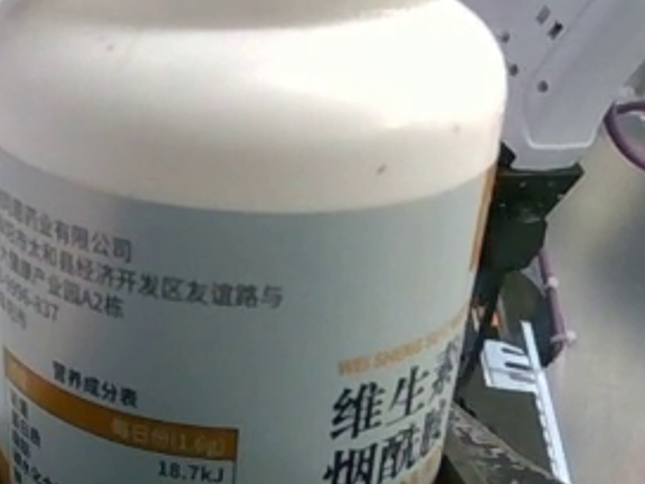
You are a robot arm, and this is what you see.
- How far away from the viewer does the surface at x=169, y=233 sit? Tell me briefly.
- Depth: 8.0 cm.
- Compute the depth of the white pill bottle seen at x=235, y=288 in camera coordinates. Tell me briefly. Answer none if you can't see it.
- Roughly 8.2 cm.
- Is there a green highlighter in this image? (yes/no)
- No
